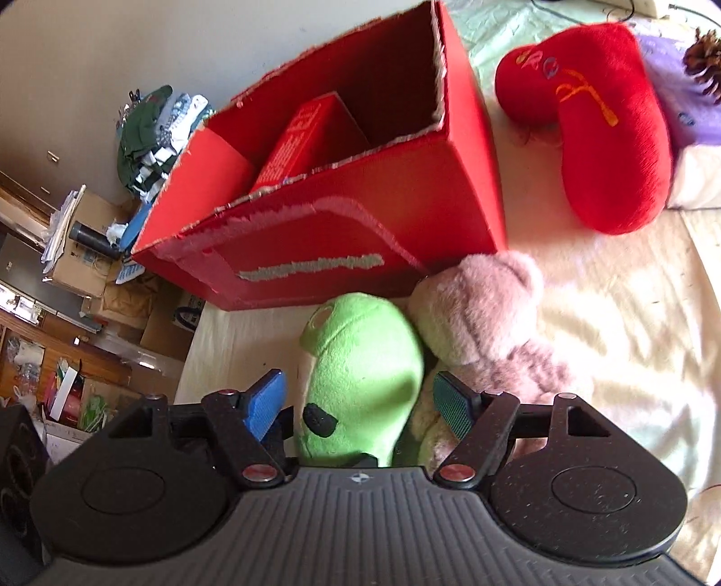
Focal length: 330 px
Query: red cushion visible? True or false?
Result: true
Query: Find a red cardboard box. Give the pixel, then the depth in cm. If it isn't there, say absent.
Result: <325, 189>, 14.1 centimeters
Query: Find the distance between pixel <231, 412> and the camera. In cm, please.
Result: 7.8 centimeters
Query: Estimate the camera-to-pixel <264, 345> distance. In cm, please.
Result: 29.3 centimeters
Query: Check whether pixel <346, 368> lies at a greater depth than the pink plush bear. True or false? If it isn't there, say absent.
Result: false
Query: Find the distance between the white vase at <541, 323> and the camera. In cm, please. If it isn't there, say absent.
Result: absent
